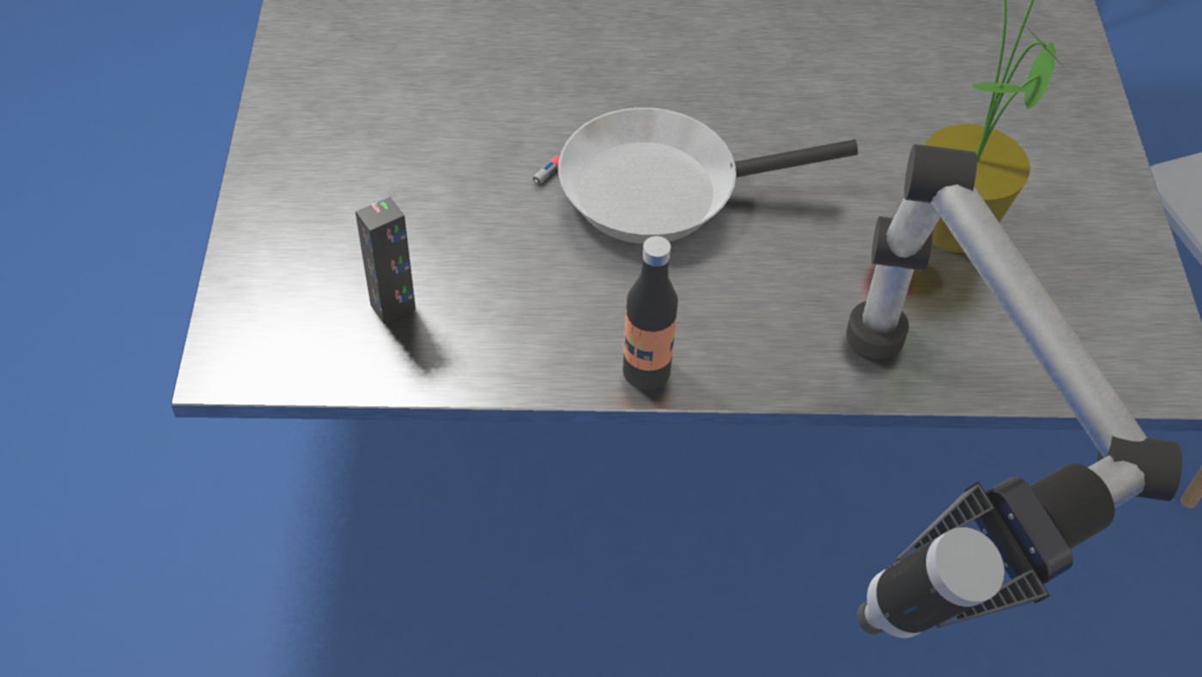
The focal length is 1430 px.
What's the z-distance of the bottle located at (651, 320) from the camera (metres)?
1.65m
I'd like to know the distance between the battery located at (546, 171) and the bottle located at (651, 320). I need it in metres.
0.40m
am i right that the point at (1097, 443) is further from camera than the point at (401, 194)
(yes/no)
no
What's the spatial distance between the point at (1097, 443) and the box located at (386, 259) (metres)?
0.84m
Tell me the distance between the camera and the box located at (386, 259). I need it in metres.
1.73m
please estimate depth for the battery located at (546, 171)
I need it in metres.
1.97m
What depth would a depth sensor at the camera report for the point at (621, 147) (metres)?
2.01m
